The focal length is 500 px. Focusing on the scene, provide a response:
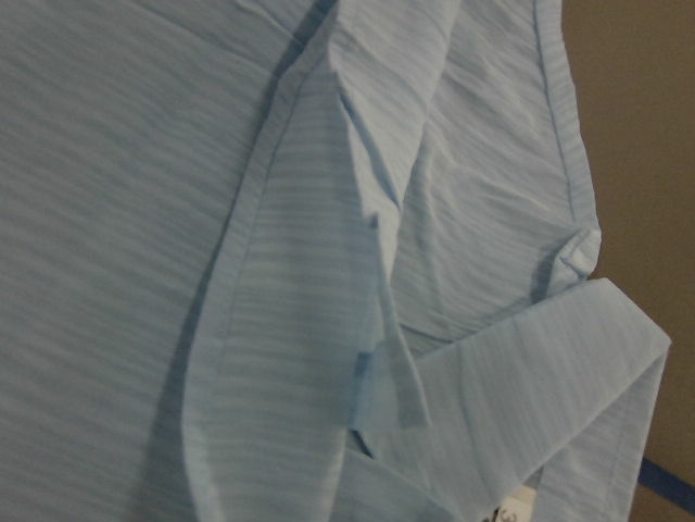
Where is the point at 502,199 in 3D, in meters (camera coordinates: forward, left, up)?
(0.198, -0.061, 0.024)

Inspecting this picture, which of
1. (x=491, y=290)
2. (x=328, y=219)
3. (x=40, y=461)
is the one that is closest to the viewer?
(x=40, y=461)

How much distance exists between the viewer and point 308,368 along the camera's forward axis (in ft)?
0.510

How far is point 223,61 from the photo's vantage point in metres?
0.169

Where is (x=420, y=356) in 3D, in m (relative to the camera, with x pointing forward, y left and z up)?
(0.172, -0.025, -0.033)

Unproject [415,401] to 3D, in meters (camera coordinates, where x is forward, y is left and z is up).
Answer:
(0.165, -0.022, -0.047)

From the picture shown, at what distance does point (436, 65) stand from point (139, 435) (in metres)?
0.167

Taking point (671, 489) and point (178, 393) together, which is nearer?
point (178, 393)

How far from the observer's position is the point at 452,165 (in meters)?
0.194

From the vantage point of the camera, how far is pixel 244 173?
162mm

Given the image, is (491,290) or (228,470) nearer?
(228,470)

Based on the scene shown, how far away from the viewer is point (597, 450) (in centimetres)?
18.4

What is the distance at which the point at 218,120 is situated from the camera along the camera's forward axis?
0.163 metres

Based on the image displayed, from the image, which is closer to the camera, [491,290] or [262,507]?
[262,507]

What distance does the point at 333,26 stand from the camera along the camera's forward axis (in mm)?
185

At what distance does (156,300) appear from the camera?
0.146m

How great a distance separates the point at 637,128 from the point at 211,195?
0.196 metres

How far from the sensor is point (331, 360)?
158 mm

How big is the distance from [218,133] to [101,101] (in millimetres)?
35

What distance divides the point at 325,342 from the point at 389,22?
12.6 centimetres

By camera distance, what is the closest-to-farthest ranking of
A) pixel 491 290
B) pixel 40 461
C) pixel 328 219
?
pixel 40 461, pixel 328 219, pixel 491 290

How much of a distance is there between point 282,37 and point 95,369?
0.126 m

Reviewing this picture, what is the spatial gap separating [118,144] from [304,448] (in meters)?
0.107
